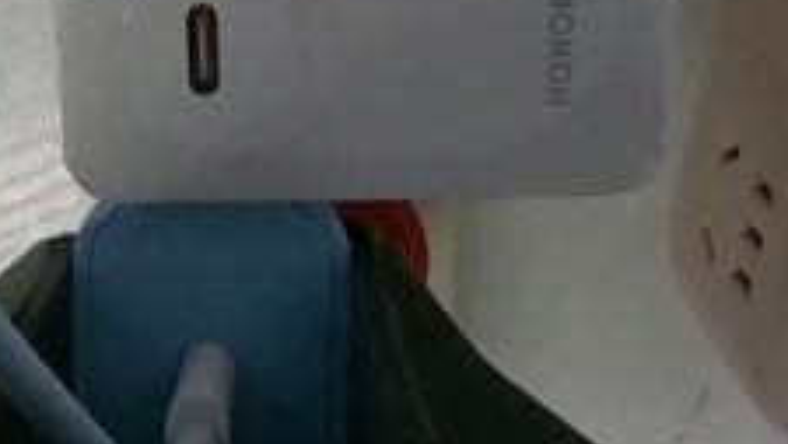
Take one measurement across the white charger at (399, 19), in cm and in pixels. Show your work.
True span ≈ 5.4 cm
Edges: (61, 19), (670, 19)
Apparent span = 670 - 61 = 609 px
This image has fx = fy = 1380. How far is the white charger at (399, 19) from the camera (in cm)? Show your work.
Depth = focal length × true span / apparent span = 1380 × 5.4 / 609 = 12.2 cm
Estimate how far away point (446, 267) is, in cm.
19.3
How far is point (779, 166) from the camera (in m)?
0.175
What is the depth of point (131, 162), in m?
0.125
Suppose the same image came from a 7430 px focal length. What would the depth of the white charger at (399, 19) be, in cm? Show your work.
Depth = focal length × true span / apparent span = 7430 × 5.4 / 609 = 65.9 cm
